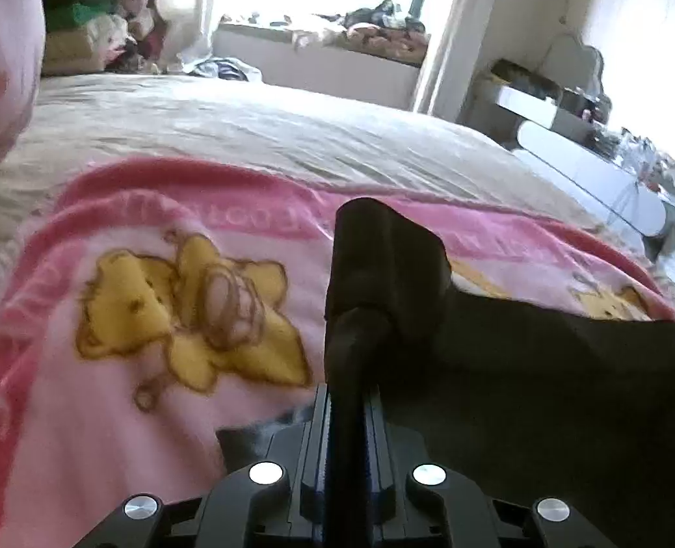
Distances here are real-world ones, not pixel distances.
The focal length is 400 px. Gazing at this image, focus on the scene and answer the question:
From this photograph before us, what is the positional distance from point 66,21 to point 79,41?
122 mm

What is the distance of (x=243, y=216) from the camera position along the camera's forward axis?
1.527 feet

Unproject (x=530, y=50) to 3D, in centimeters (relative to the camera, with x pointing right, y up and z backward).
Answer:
(141.3, 169.2, -239.8)

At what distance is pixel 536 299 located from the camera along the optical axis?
461 mm

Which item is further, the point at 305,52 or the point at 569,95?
the point at 305,52

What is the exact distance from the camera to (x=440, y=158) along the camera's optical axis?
3.165 ft

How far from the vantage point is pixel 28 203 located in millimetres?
422

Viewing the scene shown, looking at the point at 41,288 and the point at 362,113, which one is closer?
the point at 41,288

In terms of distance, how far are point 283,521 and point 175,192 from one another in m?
0.481

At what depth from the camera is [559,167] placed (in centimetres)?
182.2

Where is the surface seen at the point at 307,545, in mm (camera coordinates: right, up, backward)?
(-5, -46, -57)

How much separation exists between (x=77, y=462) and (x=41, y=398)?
6.0 centimetres

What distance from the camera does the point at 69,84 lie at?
41.82 inches

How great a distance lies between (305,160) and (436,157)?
396mm

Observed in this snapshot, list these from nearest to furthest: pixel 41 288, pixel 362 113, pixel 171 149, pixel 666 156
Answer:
pixel 41 288 → pixel 171 149 → pixel 362 113 → pixel 666 156

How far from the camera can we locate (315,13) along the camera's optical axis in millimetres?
2352

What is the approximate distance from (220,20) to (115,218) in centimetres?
240.6

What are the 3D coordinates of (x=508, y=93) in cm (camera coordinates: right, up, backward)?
(109.9, 119.6, -225.9)

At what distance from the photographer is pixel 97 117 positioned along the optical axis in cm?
78.2

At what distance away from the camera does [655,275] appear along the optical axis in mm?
693

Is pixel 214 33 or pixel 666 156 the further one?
pixel 214 33

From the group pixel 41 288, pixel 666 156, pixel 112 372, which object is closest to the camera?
pixel 112 372

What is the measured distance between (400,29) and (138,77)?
1.851 m
